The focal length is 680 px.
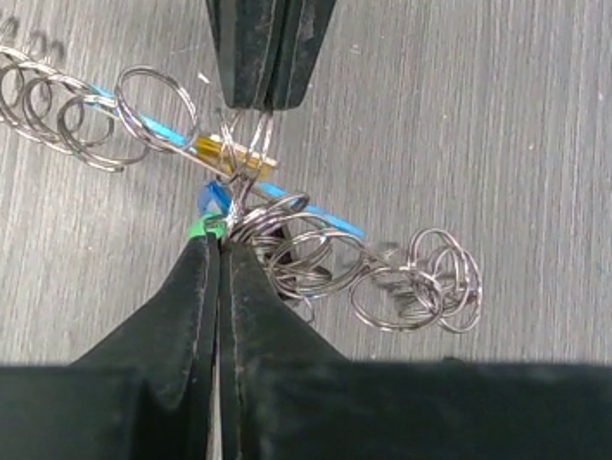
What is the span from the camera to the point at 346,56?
37.3 centimetres

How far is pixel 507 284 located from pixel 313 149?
0.13m

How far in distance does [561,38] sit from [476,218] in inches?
4.66

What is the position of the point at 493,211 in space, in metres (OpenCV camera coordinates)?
(0.103, -0.011, 0.390)

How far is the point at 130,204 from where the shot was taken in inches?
13.57

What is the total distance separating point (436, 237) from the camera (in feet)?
1.25

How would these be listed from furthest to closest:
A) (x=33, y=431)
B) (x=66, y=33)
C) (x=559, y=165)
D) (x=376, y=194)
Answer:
(x=559, y=165)
(x=376, y=194)
(x=66, y=33)
(x=33, y=431)

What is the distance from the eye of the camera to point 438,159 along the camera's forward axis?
1.257ft

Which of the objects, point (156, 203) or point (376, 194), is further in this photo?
point (376, 194)

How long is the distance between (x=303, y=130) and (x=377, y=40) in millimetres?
67

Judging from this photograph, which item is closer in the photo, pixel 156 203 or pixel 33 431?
pixel 33 431

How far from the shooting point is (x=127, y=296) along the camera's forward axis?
0.34 m

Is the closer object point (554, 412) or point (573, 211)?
point (554, 412)

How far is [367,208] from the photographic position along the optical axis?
373 mm

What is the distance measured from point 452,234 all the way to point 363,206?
5.2 cm

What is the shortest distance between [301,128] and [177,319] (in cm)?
27.7

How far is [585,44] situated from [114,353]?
0.39 meters

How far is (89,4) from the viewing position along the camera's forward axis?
34.1cm

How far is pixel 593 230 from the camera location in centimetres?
40.3

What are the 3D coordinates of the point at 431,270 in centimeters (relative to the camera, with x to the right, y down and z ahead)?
(6.6, 2.1, 37.8)

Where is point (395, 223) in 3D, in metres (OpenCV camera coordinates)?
(0.047, -0.004, 0.377)

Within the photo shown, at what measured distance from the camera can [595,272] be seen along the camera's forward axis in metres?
0.40

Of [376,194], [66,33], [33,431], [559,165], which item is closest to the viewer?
[33,431]
